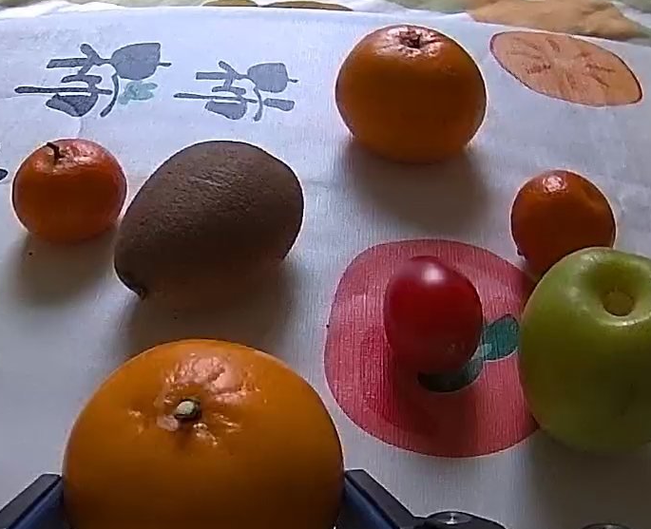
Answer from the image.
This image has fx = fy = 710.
Q: Which is closer to the camera if you compare the spot at pixel (308, 61) and the spot at pixel (205, 192)?
A: spot at pixel (205, 192)
Q: Camera-wise, the spot at pixel (227, 287) or the spot at pixel (424, 178), which is closer?
A: spot at pixel (227, 287)
Q: How far from the camera would you say the spot at pixel (423, 328) is? (Unit: inches) Digits only.
A: 7.6
Q: Which of the spot at pixel (616, 140) and the spot at pixel (276, 250) is at the front, depth-wise?
A: spot at pixel (276, 250)
Q: How far is the spot at pixel (205, 192) away from the spot at pixel (276, 250)? (Unit: inches) Digits only.
A: 1.1
